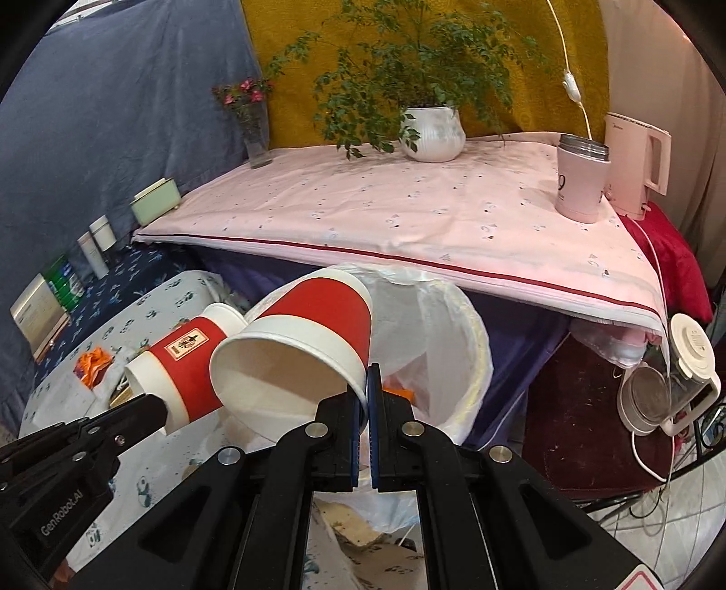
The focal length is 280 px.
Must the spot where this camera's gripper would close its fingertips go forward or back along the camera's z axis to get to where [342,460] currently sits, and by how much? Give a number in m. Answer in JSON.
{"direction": "back", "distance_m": 0.059}

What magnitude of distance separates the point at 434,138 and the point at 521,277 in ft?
1.443

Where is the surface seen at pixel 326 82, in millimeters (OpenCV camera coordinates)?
(-80, -465, 448)

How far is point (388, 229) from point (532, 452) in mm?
438

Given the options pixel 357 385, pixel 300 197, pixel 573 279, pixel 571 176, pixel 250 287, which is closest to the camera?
pixel 357 385

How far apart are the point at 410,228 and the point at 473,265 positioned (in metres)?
0.101

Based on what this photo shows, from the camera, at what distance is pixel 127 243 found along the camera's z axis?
2.609 ft

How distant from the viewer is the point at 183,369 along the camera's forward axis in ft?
0.429

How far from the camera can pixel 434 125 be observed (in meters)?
0.509

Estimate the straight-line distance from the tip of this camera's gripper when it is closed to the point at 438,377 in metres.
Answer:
0.210

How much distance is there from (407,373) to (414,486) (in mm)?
330

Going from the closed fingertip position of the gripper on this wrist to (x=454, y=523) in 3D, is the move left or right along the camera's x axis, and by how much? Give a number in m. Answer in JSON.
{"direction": "right", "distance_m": 0.018}

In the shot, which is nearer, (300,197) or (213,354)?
(213,354)

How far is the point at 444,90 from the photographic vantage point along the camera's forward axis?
0.383m

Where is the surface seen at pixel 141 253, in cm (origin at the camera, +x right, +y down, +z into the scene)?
(-79.1, -18.4, 75.3)

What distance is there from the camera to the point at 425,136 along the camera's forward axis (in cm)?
52.8

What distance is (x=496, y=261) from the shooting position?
260 millimetres

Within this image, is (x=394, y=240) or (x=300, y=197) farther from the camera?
(x=300, y=197)

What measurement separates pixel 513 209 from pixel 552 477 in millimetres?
434

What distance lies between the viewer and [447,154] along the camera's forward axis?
1.820 feet

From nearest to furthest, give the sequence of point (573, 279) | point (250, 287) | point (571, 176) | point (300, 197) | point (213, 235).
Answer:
point (573, 279) → point (571, 176) → point (213, 235) → point (300, 197) → point (250, 287)

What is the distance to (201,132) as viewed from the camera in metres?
0.867

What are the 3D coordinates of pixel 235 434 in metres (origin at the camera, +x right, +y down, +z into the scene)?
(-0.106, 0.105, 0.196)

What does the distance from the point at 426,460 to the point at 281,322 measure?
2.81 inches

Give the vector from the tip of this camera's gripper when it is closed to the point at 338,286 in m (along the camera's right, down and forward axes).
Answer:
(-0.015, -0.046, 0.020)

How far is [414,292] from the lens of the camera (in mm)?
305

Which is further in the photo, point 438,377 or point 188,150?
point 188,150
